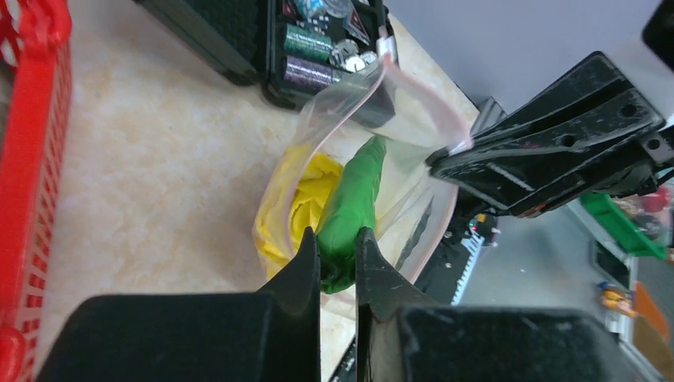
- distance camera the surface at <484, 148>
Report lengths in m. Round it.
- 0.21 m
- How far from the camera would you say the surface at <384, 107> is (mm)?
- 232 mm
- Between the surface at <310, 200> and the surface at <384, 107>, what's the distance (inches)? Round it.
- 4 in
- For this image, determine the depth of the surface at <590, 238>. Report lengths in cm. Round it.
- 83 cm
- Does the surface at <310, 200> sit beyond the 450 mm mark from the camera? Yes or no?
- no
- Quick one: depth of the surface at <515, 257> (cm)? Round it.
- 67 cm
